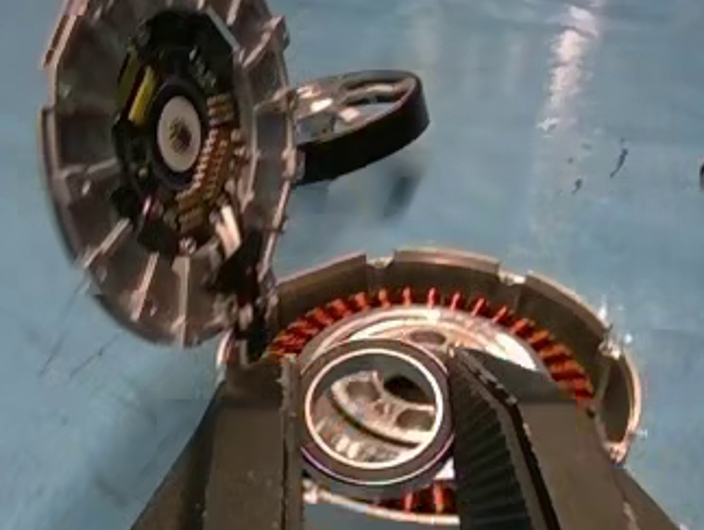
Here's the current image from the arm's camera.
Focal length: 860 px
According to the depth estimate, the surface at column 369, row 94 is 32.8 centimeters from the camera.
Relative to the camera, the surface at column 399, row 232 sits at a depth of 30.5 centimeters.
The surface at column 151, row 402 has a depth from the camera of 22.9 centimeters.
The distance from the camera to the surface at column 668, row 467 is 21.4 centimeters.
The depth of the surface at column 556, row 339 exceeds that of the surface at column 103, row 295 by 5.9 centimeters.
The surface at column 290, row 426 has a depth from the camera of 8.7 centimeters.
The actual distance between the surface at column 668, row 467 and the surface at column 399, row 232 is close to 12.5 centimeters.
